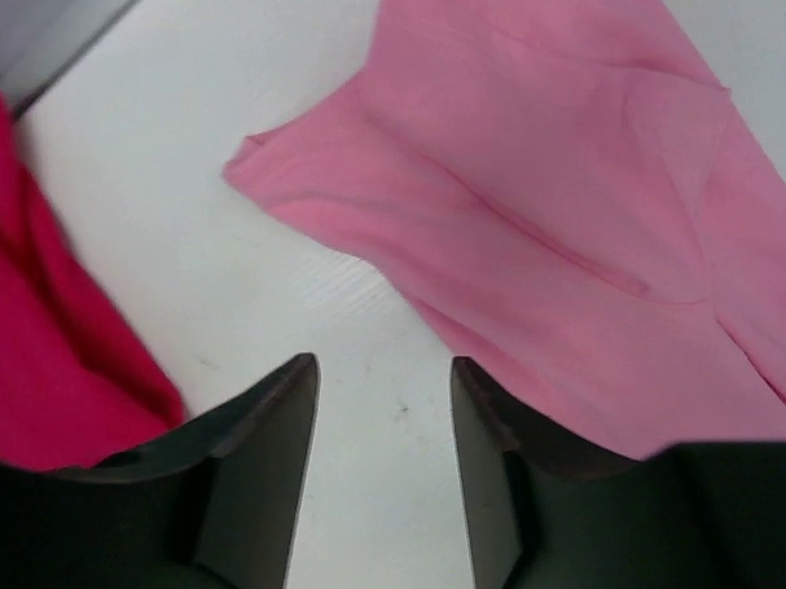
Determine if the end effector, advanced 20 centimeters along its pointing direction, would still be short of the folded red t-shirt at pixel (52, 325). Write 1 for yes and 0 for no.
0
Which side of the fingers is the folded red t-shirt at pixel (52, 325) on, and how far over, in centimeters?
Best guess: 20.3 centimeters left.
